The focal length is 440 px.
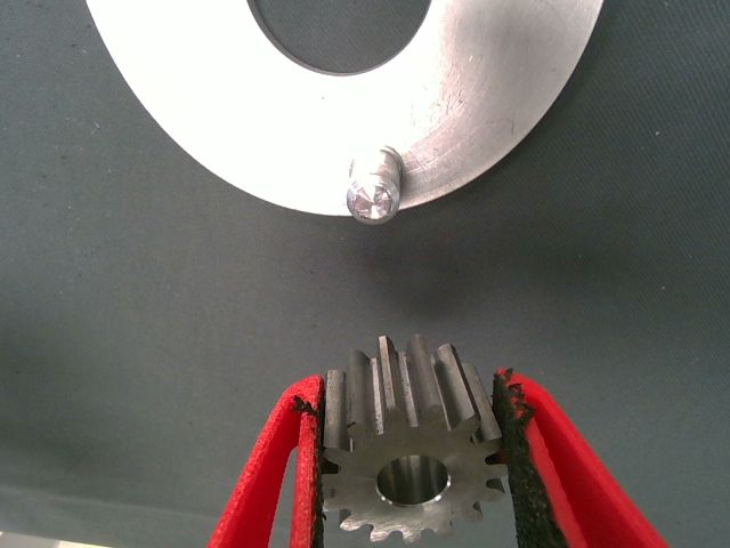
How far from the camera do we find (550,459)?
2.84 inches

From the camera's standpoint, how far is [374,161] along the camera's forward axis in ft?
0.401

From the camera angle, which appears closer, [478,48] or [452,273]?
[478,48]

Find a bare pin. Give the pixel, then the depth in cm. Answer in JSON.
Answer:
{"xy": [375, 194], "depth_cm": 11.4}

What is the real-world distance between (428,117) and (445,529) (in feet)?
0.330

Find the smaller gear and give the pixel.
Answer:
[411, 458]

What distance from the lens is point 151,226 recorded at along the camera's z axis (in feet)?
0.487

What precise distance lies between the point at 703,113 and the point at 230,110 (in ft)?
0.429

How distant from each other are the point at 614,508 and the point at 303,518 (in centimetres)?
4.4

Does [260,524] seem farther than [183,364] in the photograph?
No

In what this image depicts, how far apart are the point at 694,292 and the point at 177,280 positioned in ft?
0.605

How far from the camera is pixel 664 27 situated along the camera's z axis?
0.109 metres

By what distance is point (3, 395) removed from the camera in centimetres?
20.2

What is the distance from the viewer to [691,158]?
127mm

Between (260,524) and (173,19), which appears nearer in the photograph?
(260,524)

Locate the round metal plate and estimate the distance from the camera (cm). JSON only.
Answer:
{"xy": [229, 127], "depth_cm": 12.3}

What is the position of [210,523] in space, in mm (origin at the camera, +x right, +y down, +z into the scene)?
(-95, 150, 255)

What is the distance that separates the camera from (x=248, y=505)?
0.065 metres

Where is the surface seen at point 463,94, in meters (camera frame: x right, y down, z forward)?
(0.024, -0.046, 0.115)

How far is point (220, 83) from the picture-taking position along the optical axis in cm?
11.7
